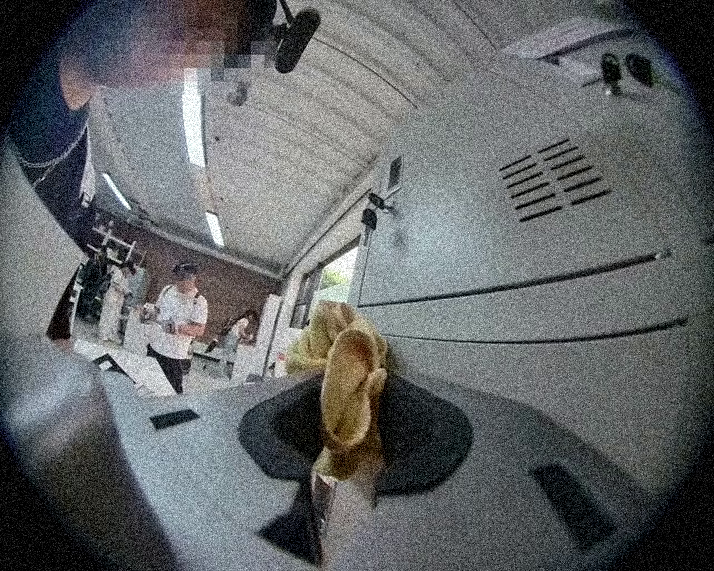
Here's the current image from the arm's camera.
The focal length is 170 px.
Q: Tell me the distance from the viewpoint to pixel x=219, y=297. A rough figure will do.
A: Estimated at 3.6 meters.
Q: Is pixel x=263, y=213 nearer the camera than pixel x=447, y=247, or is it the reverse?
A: Pixel x=447, y=247 is the nearer one.
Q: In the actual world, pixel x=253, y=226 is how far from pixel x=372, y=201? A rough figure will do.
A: About 3.5 meters apart.
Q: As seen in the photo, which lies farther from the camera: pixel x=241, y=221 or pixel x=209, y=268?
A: Pixel x=209, y=268 is more distant.
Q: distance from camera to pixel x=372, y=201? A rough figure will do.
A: That's 0.2 meters.
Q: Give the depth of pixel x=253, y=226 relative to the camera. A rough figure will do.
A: Roughly 2.9 meters from the viewpoint.
